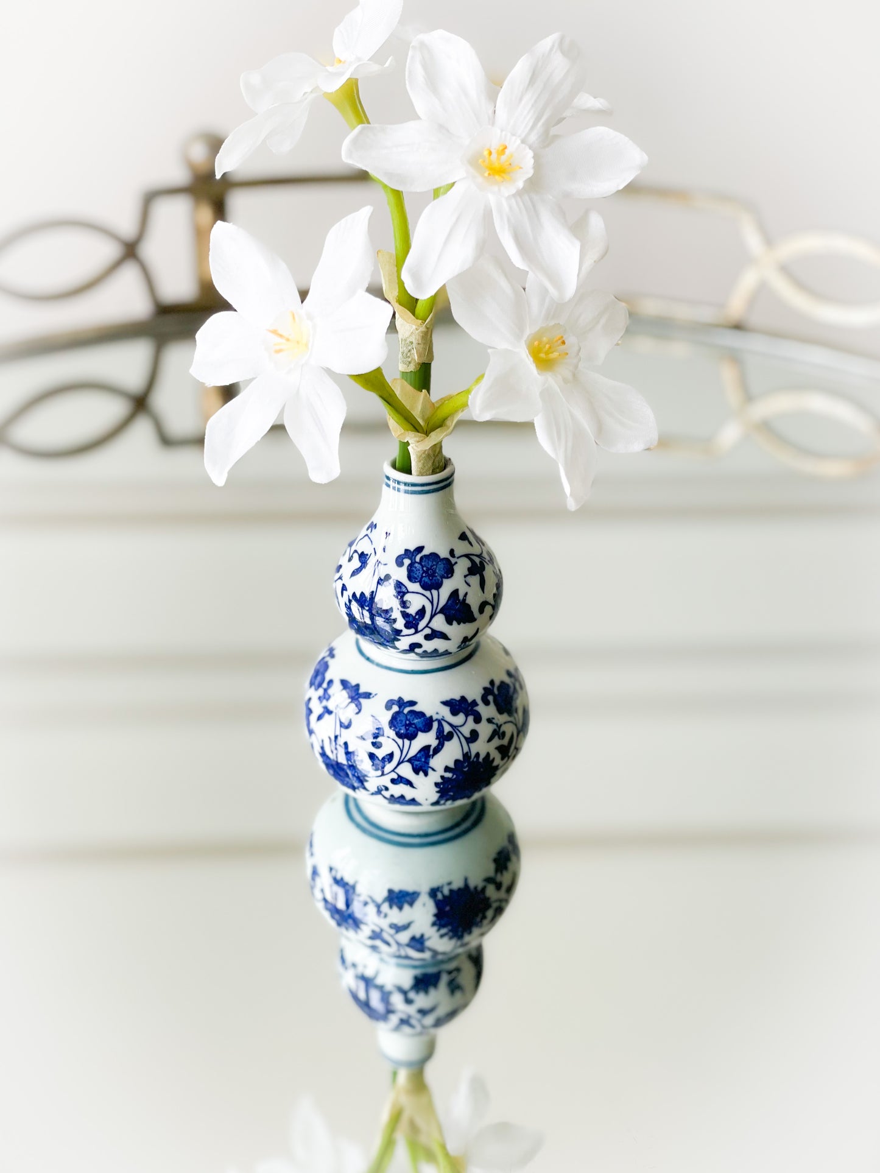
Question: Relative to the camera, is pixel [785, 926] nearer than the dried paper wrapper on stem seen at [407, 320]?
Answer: No.

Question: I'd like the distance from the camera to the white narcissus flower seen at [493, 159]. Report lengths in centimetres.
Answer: 42.1 centimetres, roughly.

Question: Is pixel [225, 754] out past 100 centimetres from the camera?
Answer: No.

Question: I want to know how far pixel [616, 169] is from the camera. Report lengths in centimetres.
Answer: Looks like 42.7 centimetres.

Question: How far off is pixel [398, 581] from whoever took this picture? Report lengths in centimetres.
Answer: Close to 47.0 centimetres.

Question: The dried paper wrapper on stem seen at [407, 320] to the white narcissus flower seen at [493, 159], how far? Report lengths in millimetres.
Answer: I get 46 millimetres.

